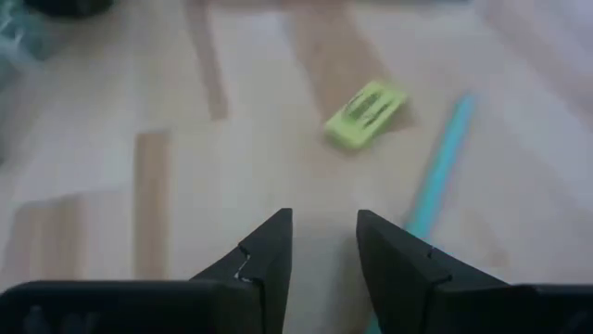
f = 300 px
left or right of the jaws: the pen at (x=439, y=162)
right
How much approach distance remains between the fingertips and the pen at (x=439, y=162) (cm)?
3.3cm
